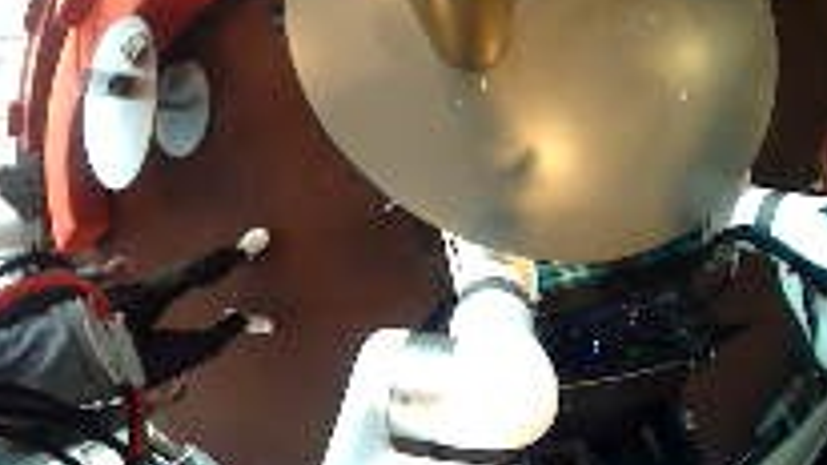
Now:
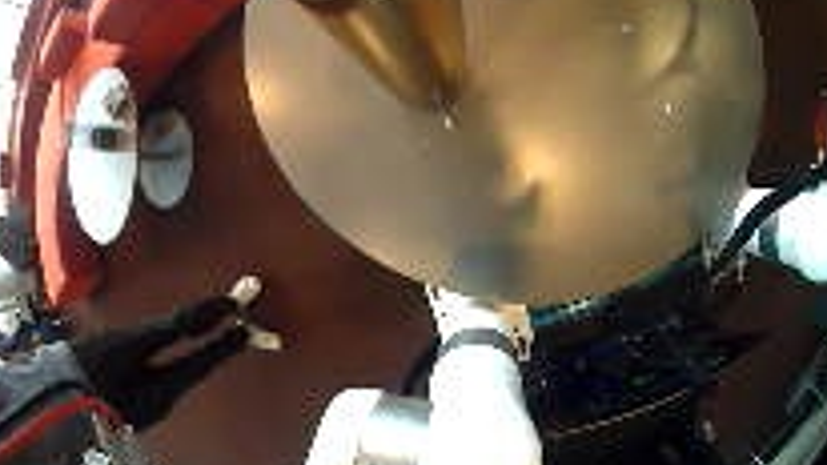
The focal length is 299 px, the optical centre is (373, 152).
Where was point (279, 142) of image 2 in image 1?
[316, 87]
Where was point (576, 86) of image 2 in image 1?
[601, 65]
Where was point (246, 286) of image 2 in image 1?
[255, 237]
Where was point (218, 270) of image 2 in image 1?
[226, 225]
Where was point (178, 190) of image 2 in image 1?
[192, 141]
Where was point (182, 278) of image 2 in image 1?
[190, 228]
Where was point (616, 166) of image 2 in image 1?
[630, 143]
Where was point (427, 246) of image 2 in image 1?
[451, 198]
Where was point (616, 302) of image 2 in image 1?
[615, 274]
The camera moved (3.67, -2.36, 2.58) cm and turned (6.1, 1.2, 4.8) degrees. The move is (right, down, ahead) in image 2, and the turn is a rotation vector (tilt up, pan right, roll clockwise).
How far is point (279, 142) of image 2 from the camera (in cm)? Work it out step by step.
In image 1: (316, 87)
Lens distortion: small
With the camera's turn undone = (316, 87) rotated by (-6.1, -1.2, -4.8) degrees = (307, 125)
Disparity in x = 307 - 279 = 28 px
Pixels from centre = 307 - 373 = -66 px
Depth = (focal length * move right - pixels from centre * move ahead) / disparity = (299 * 3.67 - (-66) * 2.58) / 28 = (1097.33 - (-170.28)) / 28 = 1267.61 / 28 = 45.3 cm
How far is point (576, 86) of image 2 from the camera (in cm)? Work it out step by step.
In image 1: (601, 65)
Lens distortion: too large to triangulate
Depth by eye ~ 32.9 cm
